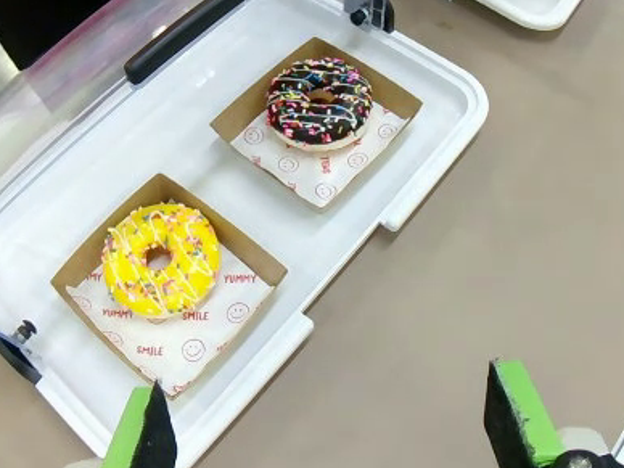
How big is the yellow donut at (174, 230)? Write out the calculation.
Real span ≈ 9.2 cm
Edges: (103, 261), (219, 261)
Span in pixels = 219 - 103 = 116 px
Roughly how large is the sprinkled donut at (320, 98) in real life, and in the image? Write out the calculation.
Real span ≈ 9.0 cm
Edges: (267, 104), (370, 104)
Span in pixels = 370 - 267 = 103 px
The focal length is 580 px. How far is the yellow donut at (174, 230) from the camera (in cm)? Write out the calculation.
Depth = focal length * real span / span in pixels = 580 * 9.2 / 116 = 46.0 cm
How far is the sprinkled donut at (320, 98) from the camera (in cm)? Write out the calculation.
Depth = focal length * real span / span in pixels = 580 * 9.0 / 103 = 50.7 cm
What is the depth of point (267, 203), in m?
0.492
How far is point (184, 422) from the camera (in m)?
0.393
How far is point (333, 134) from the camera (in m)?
0.491
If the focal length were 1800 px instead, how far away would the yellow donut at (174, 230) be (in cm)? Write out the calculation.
Depth = focal length * real span / span in pixels = 1800 * 9.2 / 116 = 142.8 cm
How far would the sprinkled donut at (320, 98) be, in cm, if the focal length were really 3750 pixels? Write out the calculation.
Depth = focal length * real span / span in pixels = 3750 * 9.0 / 103 = 327.7 cm
